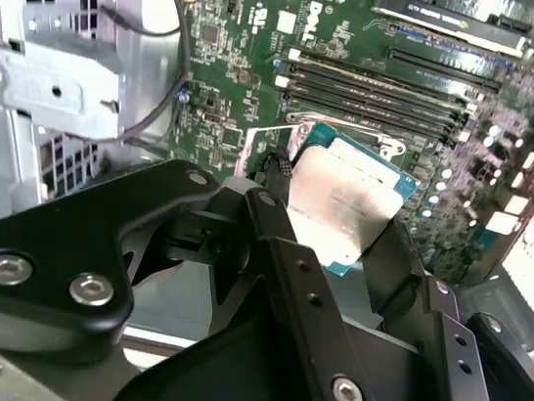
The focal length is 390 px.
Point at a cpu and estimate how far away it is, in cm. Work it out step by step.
Pixel: (343, 204)
Edges: (290, 169), (382, 231)
Size in the image = sqrt((382 - 290)**2 + (231 - 169)**2) = 111 px
True size ~ 4.6 cm
Distance from the camera = focal length * true size / size in the image = 390 * 4.6 / 111 = 16.2 cm
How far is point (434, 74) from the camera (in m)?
0.30
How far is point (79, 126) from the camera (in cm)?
24.2
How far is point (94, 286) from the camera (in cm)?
6.5
